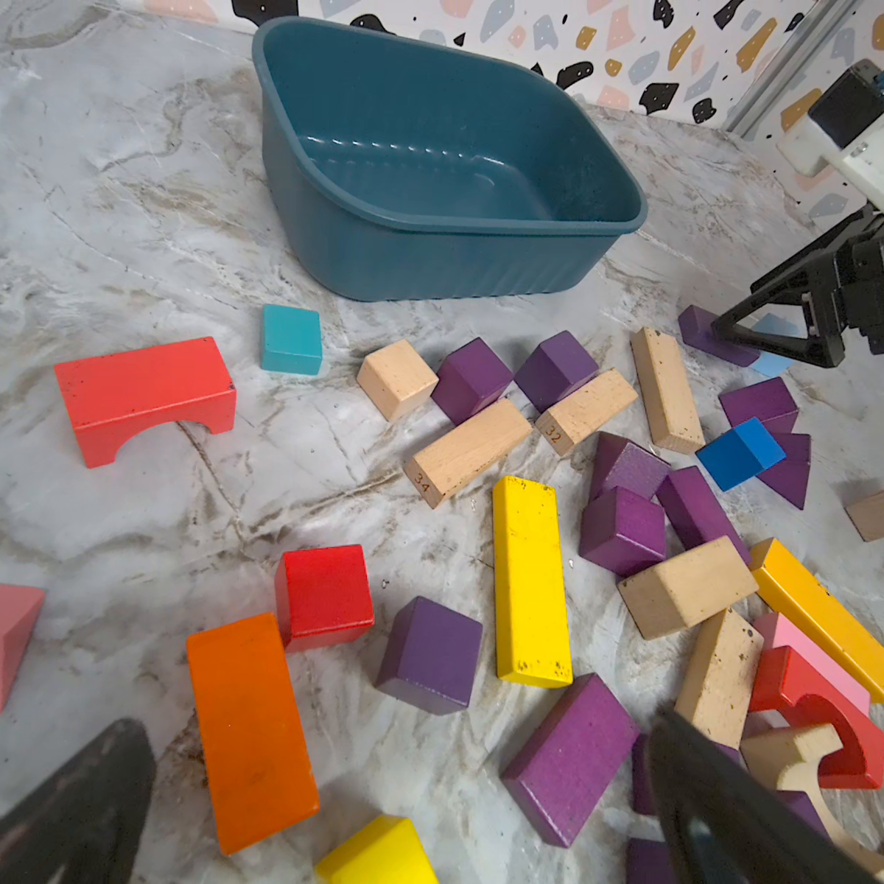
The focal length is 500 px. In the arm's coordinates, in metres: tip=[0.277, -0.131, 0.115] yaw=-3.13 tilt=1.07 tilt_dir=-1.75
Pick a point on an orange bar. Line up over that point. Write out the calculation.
Orange bar: at (248, 726)
Spot straight below the gripper: (309, 762)
Error right in the picture ≈ -0.024 m
Error up in the picture ≈ 0.007 m
Picture right, in the arm's axes = (cos(yaw), sin(yaw)) = (cos(-3.13), sin(-3.13)) = (-1.000, -0.012)
Picture up, in the arm's axes = (-sin(yaw), cos(yaw)) = (0.012, -1.000)
Move = error right × picture right + error up × picture up = -0.024 × (-1.000, -0.012) + 0.007 × (0.012, -1.000) = (0.024, -0.007) m
Goal = tip + move = (0.277, -0.131) + (0.024, -0.007) = (0.301, -0.138) m
Length of the move = √(0.024² + (-0.007)²) = 0.025 m
Lined up to begin with (within 0.02 m)? 0.025 ≥ 0.02, so no
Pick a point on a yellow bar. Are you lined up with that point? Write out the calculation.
Yellow bar: at (530, 577)
Spot straight below the gripper: (309, 762)
Error right in the picture ≈ 0.090 m
Error up in the picture ≈ 0.067 m
Picture right, in the arm's axes = (cos(yaw), sin(yaw)) = (cos(-3.13), sin(-3.13)) = (-1.000, -0.012)
Picture up, in the arm's axes = (-sin(yaw), cos(yaw)) = (0.012, -1.000)
Move = error right × picture right + error up × picture up = 0.090 × (-1.000, -0.012) + 0.067 × (0.012, -1.000) = (-0.089, -0.068) m
Goal = tip + move = (0.277, -0.131) + (-0.089, -0.068) = (0.188, -0.199) m
Length of the move = √((-0.089)² + (-0.068)²) = 0.112 m
Lined up (within 0.02 m)? 0.112 ≥ 0.02, so no
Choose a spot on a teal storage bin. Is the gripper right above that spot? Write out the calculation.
Teal storage bin: at (428, 260)
Spot straight below the gripper: (309, 762)
Error right in the picture ≈ 0.034 m
Error up in the picture ≈ 0.214 m
Picture right, in the arm's axes = (cos(yaw), sin(yaw)) = (cos(-3.13), sin(-3.13)) = (-1.000, -0.012)
Picture up, in the arm's axes = (-sin(yaw), cos(yaw)) = (0.012, -1.000)
Move = error right × picture right + error up × picture up = 0.034 × (-1.000, -0.012) + 0.214 × (0.012, -1.000) = (-0.031, -0.214) m
Goal = tip + move = (0.277, -0.131) + (-0.031, -0.214) = (0.246, -0.345) m
Length of the move = √((-0.031)² + (-0.214)²) = 0.216 m
Lined up (within 0.02 m)? 0.216 ≥ 0.02, so no
